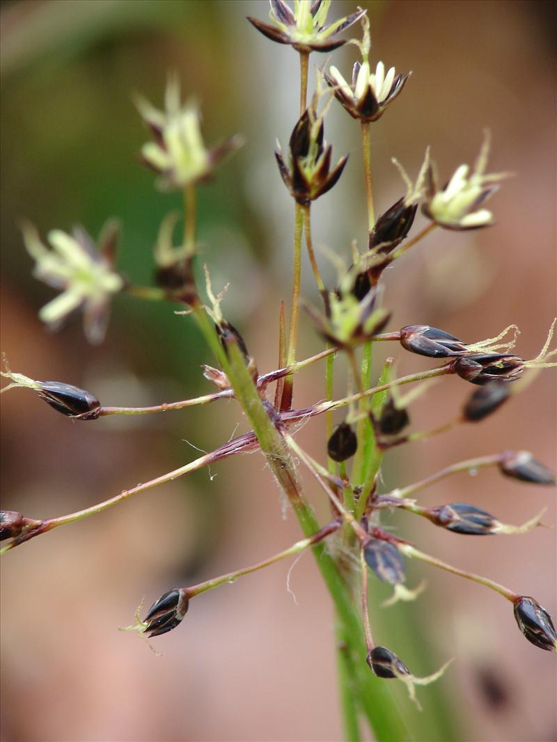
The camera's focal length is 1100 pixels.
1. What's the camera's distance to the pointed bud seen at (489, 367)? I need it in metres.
From the lens, the pointed bud seen at (489, 367) is about 0.055 metres away.
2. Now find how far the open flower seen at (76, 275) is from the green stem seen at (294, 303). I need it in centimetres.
In the real scene, the green stem seen at (294, 303) and the open flower seen at (76, 275) are separated by 1.2 centimetres, point to point.
